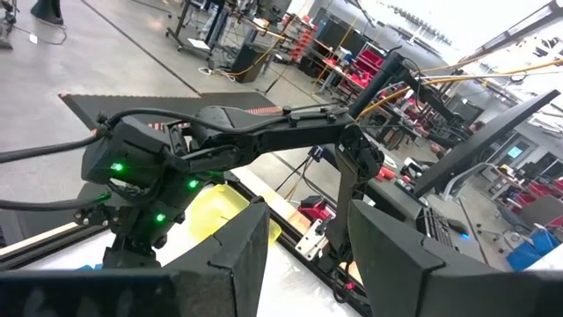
Does point (383, 241) or point (384, 135) sit farther from the camera? Reply in plain English. -> Point (384, 135), by depth.
is point (203, 68) more distant from the lens than point (69, 92) -> Yes
Distance of point (44, 184) from camera < 9 feet? -> Yes
What's farther from the viewpoint: point (274, 99) or point (109, 109)? Reply in plain English. -> Point (274, 99), by depth.
Report the point-to-point distance between point (109, 109) and point (274, 99). Reply in plain English. -> Around 8.1 feet, point to point.
distance from point (384, 135) to point (69, 92)? Reply in plain English. -> Just about 10.6 feet.
How far is point (203, 68) to point (44, 184)? Reply in plain English. -> It comes to 9.3 feet.
